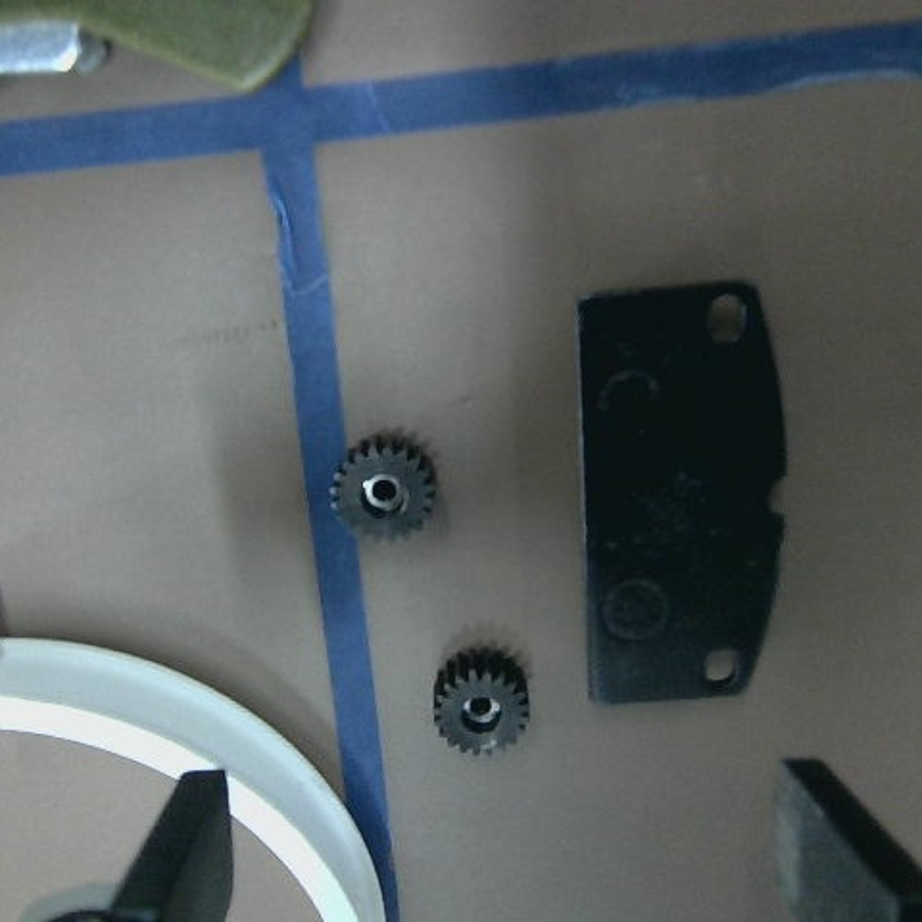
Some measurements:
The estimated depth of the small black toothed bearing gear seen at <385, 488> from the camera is 7 in.
